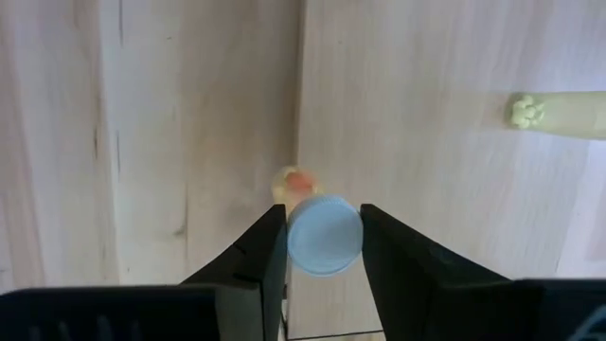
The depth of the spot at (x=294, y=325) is 7.4 inches.
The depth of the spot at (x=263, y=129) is 8.0 inches.
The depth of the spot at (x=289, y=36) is 7.6 inches.
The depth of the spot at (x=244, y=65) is 7.6 inches.
